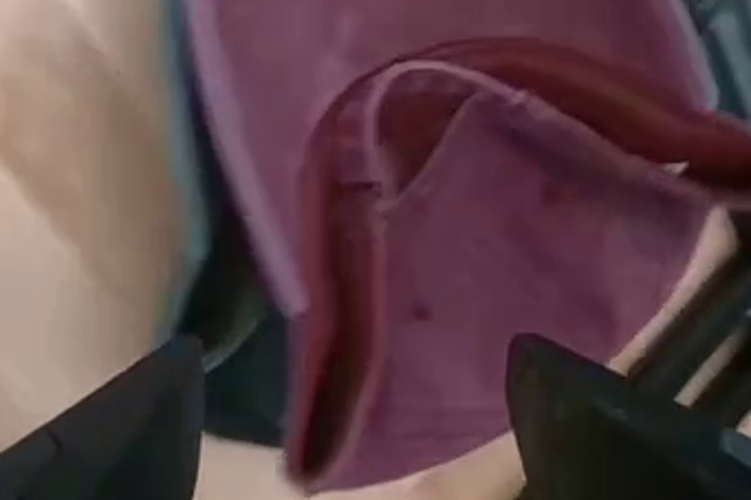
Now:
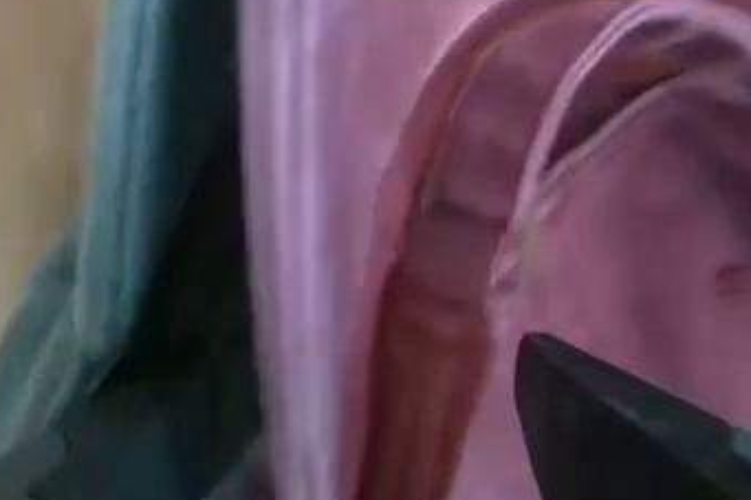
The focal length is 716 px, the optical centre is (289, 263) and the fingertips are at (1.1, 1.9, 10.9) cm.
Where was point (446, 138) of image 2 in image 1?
[333, 155]
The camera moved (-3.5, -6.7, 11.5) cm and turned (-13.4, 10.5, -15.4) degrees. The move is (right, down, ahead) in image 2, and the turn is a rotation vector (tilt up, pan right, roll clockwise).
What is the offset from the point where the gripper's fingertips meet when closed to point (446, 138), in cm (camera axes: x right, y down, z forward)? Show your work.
Same point in image 1: (333, 155)
Lens distortion: small
Corrected for the turn = (333, 155) rotated by (13.4, -10.5, 15.4) degrees = (254, -26)
Shift in x = 254 - 446 = -192 px
Pixels from centre = 254 - 289 = -35 px
Depth = (focal length · move right - pixels from centre · move ahead) / shift = (716 · (-3.5) - (-35) · 11.5) / (-192) = (-2506 - (-402.5)) / (-192) = -2103.5 / (-192) = 11.0 cm
Right of the camera = (x - centre x) · depth / focal length = (446 - 289) · 11.0 / 716 = 2.4 cm
Down from the camera = (y - centre y) · depth / focal length = (138 - 263) · 11.0 / 716 = -1.9 cm
Offset = (right, down, depth) - fingertips = (2.4, -1.9, 11.0) - (1.1, 1.9, 10.9) = (1.3, -3.8, 0.1) cm
Between the fingers? no
